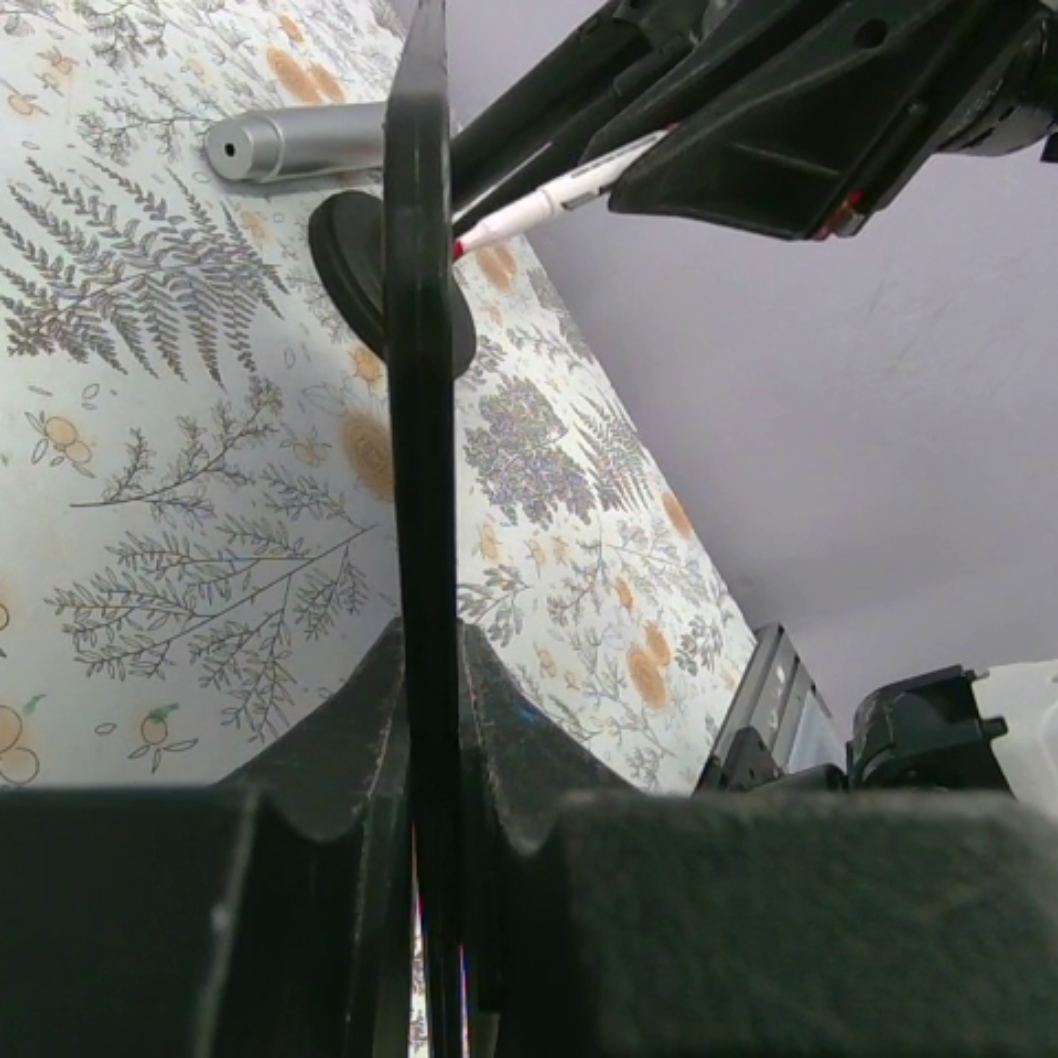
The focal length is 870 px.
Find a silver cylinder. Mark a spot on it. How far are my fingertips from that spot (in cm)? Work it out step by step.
Where the fingertips would meet: pixel (437, 642), depth ≈ 14.9 cm
Silver cylinder: pixel (298, 142), depth ≈ 40.7 cm
Ahead = object depth - fingertip depth = 40.7 - 14.9 = 25.8 cm
Right of the fingertips ≈ -6.8 cm
Down from the fingertips ≈ -20.5 cm
Distance = √(ahead² + right² + down²) = √(25.8² + (-6.8)² + (-20.5)²) = 33.6 cm
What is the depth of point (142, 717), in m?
0.236
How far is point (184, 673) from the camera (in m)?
0.253
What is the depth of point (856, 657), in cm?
73.5
